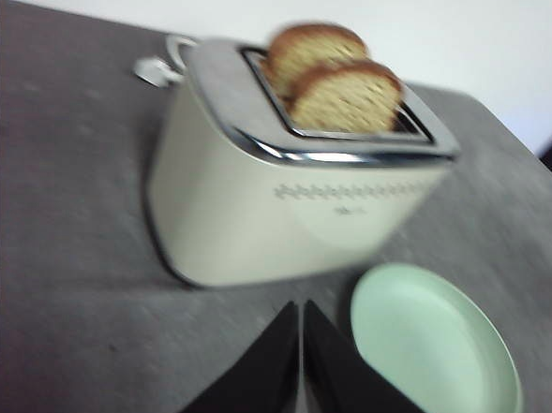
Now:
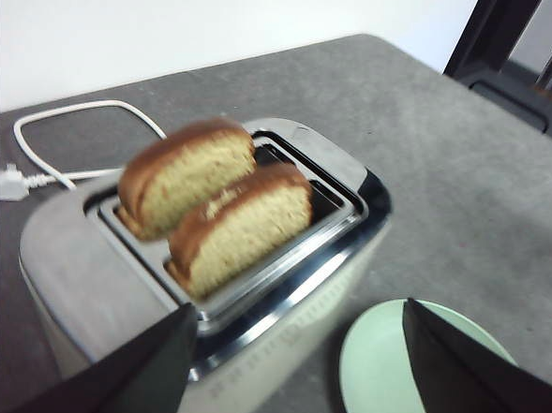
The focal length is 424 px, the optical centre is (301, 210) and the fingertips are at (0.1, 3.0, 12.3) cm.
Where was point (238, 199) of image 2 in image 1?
[354, 68]
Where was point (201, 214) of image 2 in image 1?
[325, 66]
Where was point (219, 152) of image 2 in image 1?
[344, 53]
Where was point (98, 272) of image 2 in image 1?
[236, 79]
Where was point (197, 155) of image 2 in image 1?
[330, 44]
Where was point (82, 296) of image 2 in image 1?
[221, 83]
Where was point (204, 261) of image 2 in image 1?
[311, 104]
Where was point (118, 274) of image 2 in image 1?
[248, 86]
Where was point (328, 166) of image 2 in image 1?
[416, 110]
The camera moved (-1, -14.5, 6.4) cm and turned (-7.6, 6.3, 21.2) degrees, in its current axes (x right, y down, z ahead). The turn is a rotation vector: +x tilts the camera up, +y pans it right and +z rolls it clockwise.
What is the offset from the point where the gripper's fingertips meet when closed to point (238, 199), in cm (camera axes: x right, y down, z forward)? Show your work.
Match in image 1: (354, 68)
Lens distortion: small
With the camera's turn undone = (354, 68) rotated by (7.6, -6.3, -21.2) degrees = (241, 2)
Shift in y = 2 - 199 = -197 px
Pixels from centre = 2 - 210 = -208 px
Depth = (focal length · move down - pixels from centre · move ahead) / shift = (424 · (-14.5) - (-208) · 6.4) / (-197) = (-6148 - (-1331.2)) / (-197) = -4816.8 / (-197) = 24.5 cm
Right of the camera = (x - centre x) · depth / focal length = (238 - 301) · 24.5 / 424 = -3.6 cm
Down from the camera = (y - centre y) · depth / focal length = (199 - 210) · 24.5 / 424 = -0.6 cm
From the fingertips = (right, down, depth) - fingertips = (-3.6, -0.6, 24.5) - (0.1, 3.0, 12.3) = (-3.7, -3.6, 12.2) cm
Between the fingers? no
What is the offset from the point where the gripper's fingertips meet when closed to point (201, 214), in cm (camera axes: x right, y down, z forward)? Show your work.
Match in image 1: (325, 66)
Lens distortion: small
With the camera's turn undone = (325, 66) rotated by (7.6, -6.3, -21.2) degrees = (211, 10)
Shift in y = 10 - 214 = -204 px
Pixels from centre = 10 - 210 = -200 px
Depth = (focal length · move down - pixels from centre · move ahead) / shift = (424 · (-14.5) - (-200) · 6.4) / (-204) = (-6148 - (-1280)) / (-204) = -4868 / (-204) = 23.9 cm
Right of the camera = (x - centre x) · depth / focal length = (201 - 301) · 23.9 / 424 = -5.6 cm
Down from the camera = (y - centre y) · depth / focal length = (214 - 210) · 23.9 / 424 = 0.2 cm
From the fingertips = (right, down, depth) - fingertips = (-5.6, 0.2, 23.9) - (0.1, 3.0, 12.3) = (-5.7, -2.8, 11.6) cm
Between the fingers? no
